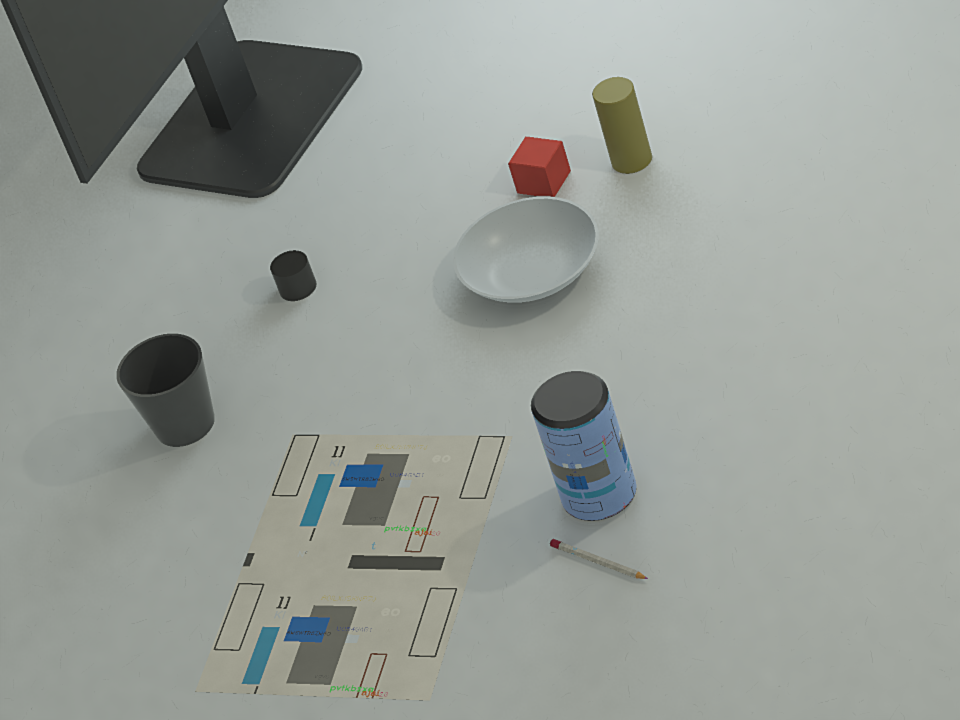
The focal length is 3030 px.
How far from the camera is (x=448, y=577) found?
256.6 centimetres

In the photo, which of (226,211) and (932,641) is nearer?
(932,641)

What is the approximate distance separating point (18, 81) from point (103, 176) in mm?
221

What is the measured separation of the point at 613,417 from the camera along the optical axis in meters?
2.518

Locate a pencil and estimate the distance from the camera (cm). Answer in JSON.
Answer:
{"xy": [596, 559], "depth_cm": 253.1}

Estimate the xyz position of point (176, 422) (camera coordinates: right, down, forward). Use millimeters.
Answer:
(-274, 56, 2736)

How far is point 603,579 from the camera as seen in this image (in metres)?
2.522

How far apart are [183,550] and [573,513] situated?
0.355 metres

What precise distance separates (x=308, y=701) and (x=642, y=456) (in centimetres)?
36.1

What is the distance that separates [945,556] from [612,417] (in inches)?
11.64

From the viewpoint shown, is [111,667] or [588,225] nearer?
[111,667]

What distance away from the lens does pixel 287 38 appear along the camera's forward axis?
10.426 feet

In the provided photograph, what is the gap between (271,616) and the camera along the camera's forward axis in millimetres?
2583

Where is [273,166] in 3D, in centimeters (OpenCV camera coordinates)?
(-20.5, -19.2, 301.1)

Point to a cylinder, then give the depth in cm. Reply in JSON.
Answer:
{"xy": [293, 275], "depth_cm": 285.0}

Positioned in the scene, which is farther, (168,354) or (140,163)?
(140,163)

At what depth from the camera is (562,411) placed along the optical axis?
2.499 meters

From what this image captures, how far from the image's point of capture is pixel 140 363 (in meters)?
2.765

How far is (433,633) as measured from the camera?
252.4cm
